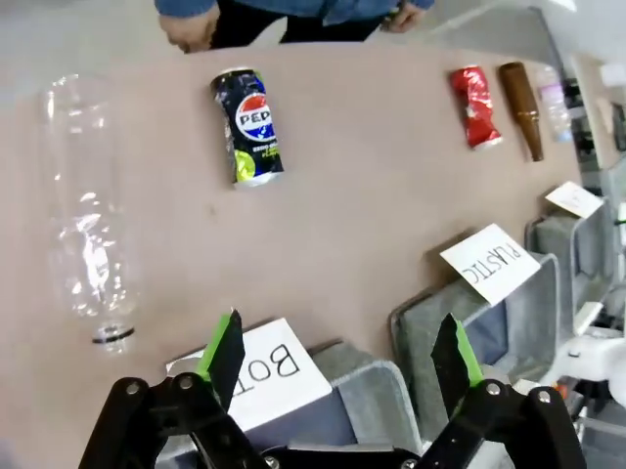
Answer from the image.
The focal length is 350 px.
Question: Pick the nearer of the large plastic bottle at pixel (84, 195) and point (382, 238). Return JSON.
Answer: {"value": "large plastic bottle at pixel (84, 195)"}

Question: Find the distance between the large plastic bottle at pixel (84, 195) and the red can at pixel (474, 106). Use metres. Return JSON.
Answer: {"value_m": 0.521}

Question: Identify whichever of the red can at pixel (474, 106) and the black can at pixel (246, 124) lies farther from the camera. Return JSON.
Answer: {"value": "red can"}

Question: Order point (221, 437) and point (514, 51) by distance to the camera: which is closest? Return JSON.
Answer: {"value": "point (221, 437)"}

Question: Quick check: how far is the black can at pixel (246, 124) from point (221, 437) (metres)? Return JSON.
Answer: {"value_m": 0.283}

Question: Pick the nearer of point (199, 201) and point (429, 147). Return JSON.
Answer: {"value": "point (199, 201)"}

